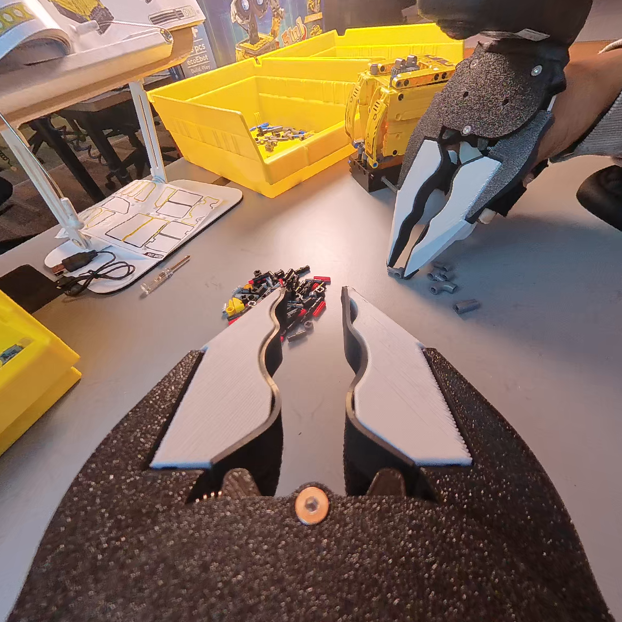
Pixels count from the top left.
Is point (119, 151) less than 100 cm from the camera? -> no
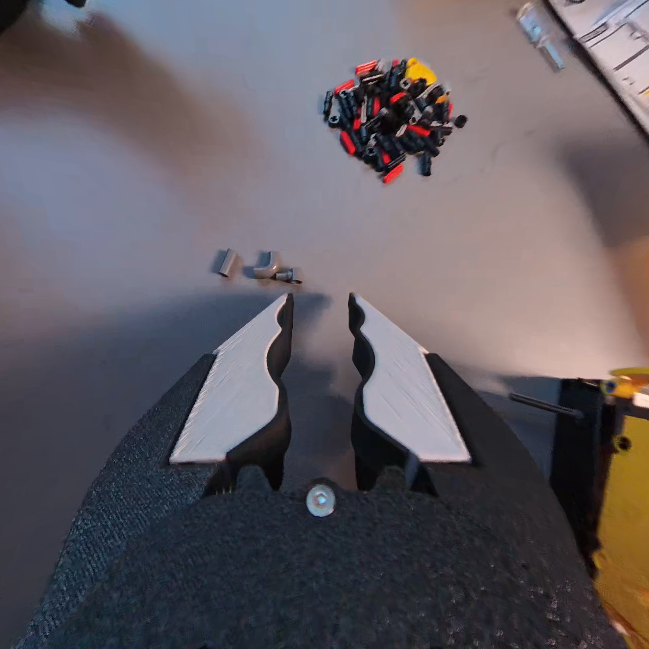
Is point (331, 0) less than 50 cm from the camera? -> yes
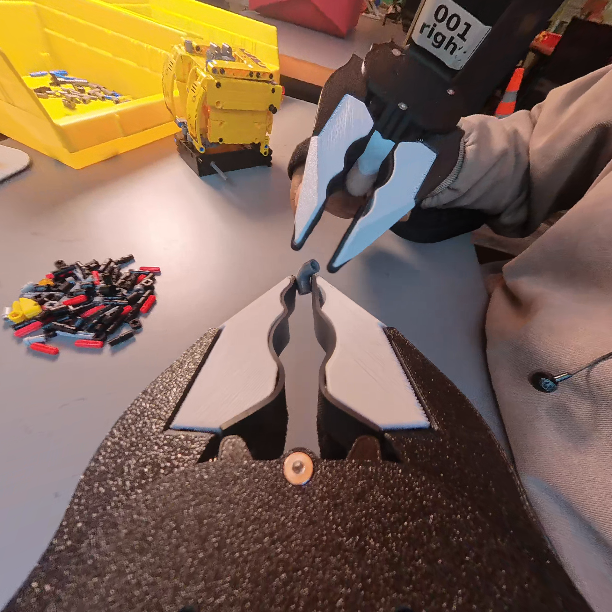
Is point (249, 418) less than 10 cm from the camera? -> yes
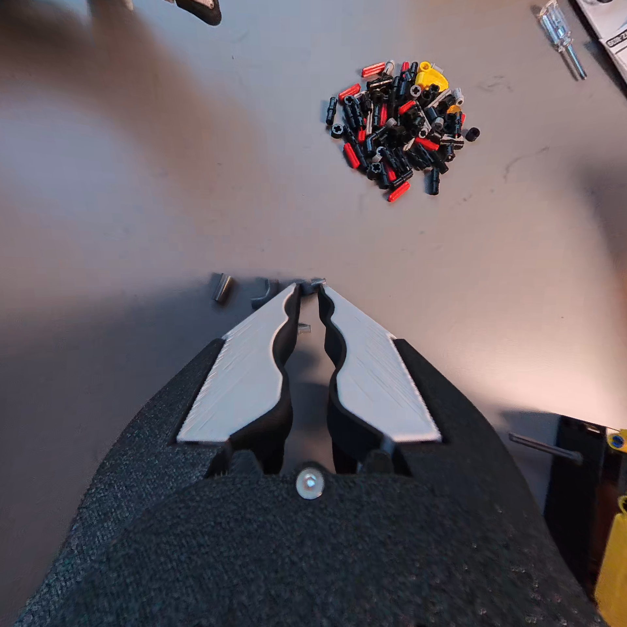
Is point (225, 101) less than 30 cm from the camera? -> yes
